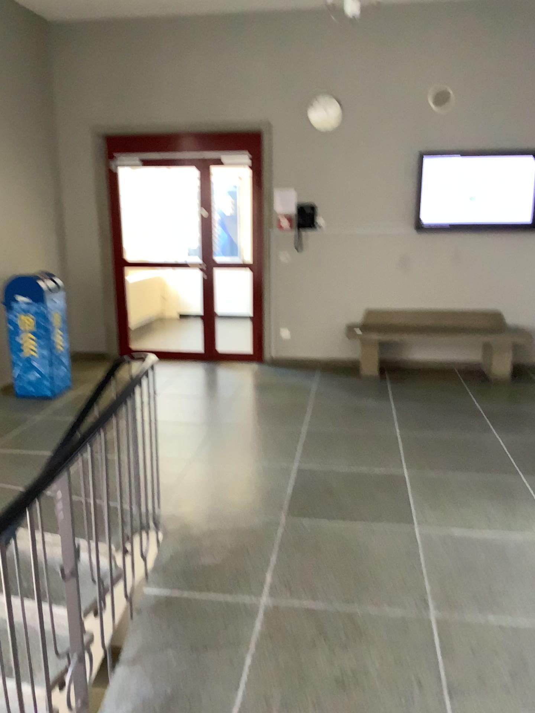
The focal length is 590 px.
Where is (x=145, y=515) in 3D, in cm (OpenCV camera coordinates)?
(-55, 76, 269)

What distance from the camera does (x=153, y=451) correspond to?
2.83 m

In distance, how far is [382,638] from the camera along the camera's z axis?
7.31ft

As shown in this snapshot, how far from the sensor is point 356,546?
2.85m

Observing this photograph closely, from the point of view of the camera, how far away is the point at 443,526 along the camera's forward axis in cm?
303

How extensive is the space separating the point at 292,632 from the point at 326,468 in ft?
4.93

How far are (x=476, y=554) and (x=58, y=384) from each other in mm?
3490

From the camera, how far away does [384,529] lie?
300 cm

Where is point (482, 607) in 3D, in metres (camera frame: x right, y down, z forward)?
(0.88, 1.06, 2.40)

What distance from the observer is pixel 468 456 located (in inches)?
153

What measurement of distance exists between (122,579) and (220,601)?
0.44 metres

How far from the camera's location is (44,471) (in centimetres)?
177

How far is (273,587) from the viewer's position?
2.53 m

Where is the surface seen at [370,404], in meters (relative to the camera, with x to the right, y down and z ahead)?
(0.85, 0.45, 4.82)

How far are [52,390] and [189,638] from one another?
307 cm

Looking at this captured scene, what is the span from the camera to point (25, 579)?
2.38 meters

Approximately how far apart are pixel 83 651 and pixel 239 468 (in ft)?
6.02

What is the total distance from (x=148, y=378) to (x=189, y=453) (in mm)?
1193
